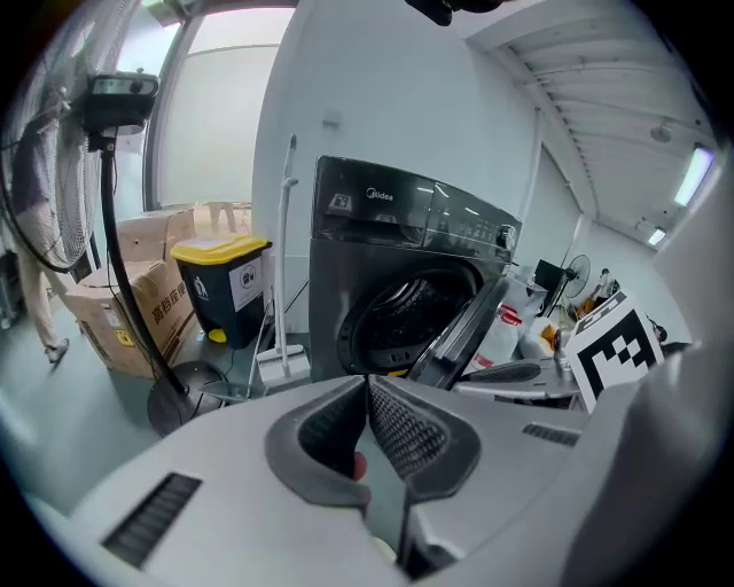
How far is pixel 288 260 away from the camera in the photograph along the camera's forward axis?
891mm

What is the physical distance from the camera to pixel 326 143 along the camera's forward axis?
79.4cm

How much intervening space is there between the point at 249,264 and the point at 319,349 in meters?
0.654

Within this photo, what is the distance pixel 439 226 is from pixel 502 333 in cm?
89.7

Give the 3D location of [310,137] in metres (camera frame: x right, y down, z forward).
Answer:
(-0.302, -0.830, 0.752)

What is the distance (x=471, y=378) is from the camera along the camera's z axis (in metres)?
0.168

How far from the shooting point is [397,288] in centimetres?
38.6

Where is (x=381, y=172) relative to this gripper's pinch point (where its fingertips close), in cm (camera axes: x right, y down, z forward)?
(1.9, -25.0, 15.3)

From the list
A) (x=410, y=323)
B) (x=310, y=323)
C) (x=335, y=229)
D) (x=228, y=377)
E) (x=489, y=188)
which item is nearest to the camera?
(x=335, y=229)

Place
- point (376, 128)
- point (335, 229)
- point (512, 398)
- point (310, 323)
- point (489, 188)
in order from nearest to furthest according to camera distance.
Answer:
point (512, 398) → point (335, 229) → point (310, 323) → point (376, 128) → point (489, 188)

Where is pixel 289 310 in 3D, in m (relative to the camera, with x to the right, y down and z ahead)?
(-0.461, 0.134, 1.005)

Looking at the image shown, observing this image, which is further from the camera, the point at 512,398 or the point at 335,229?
the point at 335,229

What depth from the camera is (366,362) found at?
54.0 cm

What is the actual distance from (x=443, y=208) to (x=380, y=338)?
450 millimetres

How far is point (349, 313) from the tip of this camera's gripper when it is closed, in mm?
282

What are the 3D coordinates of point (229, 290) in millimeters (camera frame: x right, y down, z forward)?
(-631, 12, 692)

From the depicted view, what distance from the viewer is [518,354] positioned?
61.21 inches

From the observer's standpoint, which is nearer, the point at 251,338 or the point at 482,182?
the point at 251,338

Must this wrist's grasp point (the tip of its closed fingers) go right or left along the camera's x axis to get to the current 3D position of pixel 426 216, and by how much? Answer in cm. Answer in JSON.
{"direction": "right", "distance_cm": 10.9}

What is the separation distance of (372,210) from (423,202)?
0.337 ft

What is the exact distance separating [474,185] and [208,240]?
1.851 meters

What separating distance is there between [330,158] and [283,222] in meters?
0.312

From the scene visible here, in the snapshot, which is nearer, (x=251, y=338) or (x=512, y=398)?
(x=512, y=398)

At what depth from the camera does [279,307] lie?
1.951 feet

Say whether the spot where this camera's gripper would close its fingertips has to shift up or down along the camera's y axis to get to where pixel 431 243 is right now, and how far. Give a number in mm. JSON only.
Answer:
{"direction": "up", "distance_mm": 146}

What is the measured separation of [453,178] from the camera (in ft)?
3.584

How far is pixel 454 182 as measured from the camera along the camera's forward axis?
1.111 m
